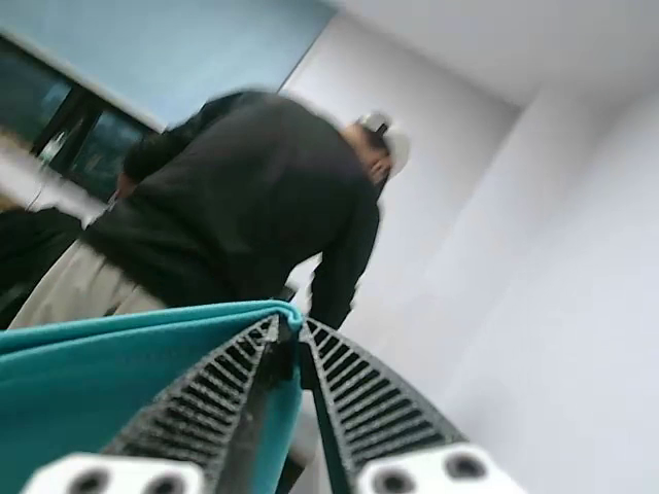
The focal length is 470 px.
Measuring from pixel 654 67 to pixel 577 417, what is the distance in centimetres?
158.7

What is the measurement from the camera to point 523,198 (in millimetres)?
2184

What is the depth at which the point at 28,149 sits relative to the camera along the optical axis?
3057 mm

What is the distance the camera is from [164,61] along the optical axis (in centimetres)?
305.0

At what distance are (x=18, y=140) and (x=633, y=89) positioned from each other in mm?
3557

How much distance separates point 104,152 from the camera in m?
3.037

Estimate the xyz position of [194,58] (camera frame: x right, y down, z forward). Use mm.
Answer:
(-836, -1184, 3041)

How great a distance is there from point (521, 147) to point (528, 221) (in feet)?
1.231

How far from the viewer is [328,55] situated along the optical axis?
275.7 centimetres

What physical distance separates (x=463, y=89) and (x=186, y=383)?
2.846 m

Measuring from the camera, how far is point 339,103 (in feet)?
8.899

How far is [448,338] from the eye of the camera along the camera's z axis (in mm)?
2088

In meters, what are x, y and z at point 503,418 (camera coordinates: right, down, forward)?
(0.585, 0.578, 1.529)

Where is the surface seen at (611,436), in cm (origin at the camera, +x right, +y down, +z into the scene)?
(67.0, 45.7, 108.8)

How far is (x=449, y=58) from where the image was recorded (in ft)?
8.265

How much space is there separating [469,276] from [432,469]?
2.171 meters

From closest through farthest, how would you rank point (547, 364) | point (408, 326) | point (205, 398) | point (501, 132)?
1. point (205, 398)
2. point (547, 364)
3. point (408, 326)
4. point (501, 132)

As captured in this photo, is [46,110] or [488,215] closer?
[488,215]

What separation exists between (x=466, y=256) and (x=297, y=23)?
1.892 m

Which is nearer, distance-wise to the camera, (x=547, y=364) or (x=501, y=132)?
(x=547, y=364)

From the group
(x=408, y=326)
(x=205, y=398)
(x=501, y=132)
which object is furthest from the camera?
(x=501, y=132)

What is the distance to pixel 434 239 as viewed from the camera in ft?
8.237

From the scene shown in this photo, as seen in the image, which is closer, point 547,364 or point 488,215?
point 547,364
